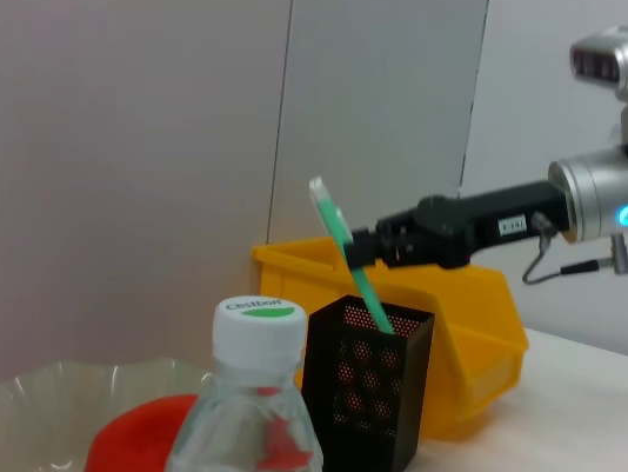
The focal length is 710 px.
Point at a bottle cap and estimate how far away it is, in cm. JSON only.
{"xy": [259, 330], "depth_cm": 23.2}
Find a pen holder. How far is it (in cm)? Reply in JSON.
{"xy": [363, 373], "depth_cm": 47.7}
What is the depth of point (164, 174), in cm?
52.9
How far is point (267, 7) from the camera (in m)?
0.585
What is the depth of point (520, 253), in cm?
95.3
